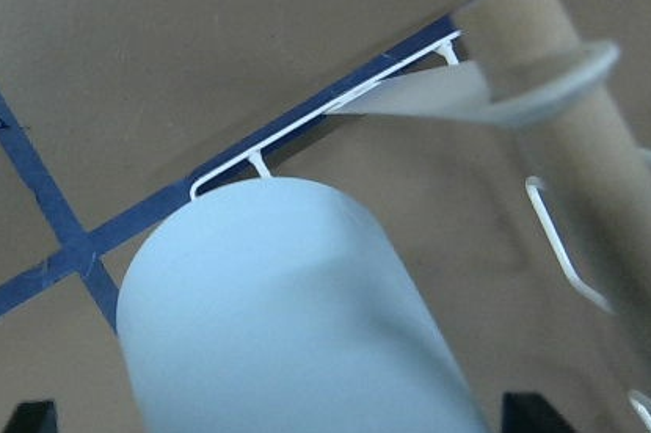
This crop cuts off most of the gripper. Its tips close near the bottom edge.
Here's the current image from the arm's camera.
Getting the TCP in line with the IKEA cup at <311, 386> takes 4mm right and 21mm up.
